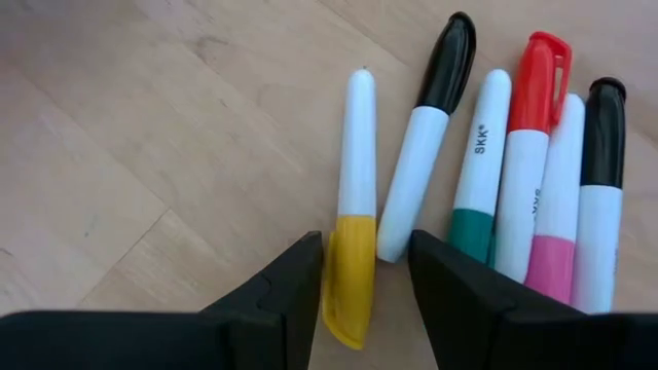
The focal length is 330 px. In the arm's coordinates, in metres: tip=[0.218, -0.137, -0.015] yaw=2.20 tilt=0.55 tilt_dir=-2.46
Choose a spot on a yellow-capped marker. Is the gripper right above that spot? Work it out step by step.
Yellow-capped marker: pixel (350, 231)
Going straight down, the gripper lands at: (363, 244)
Gap right in the image ≈ -0.005 m
Gap up in the image ≈ 0.004 m
Image right, in the arm's axes = (cos(yaw), sin(yaw)) = (cos(2.20), sin(2.20)) = (-0.589, 0.808)
Image up, in the arm's axes = (-sin(yaw), cos(yaw)) = (-0.808, -0.589)
Move = gap right × image right + gap up × image up = -0.005 × (-0.589, 0.808) + 0.004 × (-0.808, -0.589) = (0.000, -0.006) m
Target = tip + move = (0.218, -0.137) + (0.000, -0.006) = (0.218, -0.143) m
Length of the move = √(0.000² + (-0.006)²) = 0.006 m
Lined up (within 0.02 m)? 0.006 < 0.02, so yes
